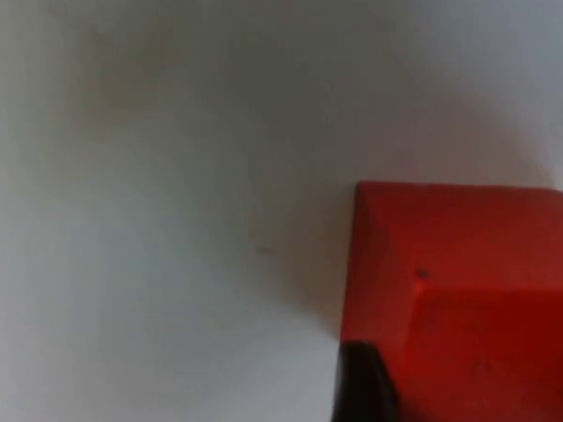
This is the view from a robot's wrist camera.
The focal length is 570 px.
Input: Looking at this photo, what's the depth of the cube at pixel (466,298) (m)? No need to be exact.
Output: 0.09
Input: Looking at this photo, what's the depth of point (264,314) (m)? No need to be exact.
Output: 0.15
Input: Looking at this photo, what's the depth of point (21,358) (m)? No need to be exact.
Output: 0.15
Input: Looking at this photo, what's the depth of point (418,214) (m)? No need to be exact.
Output: 0.12
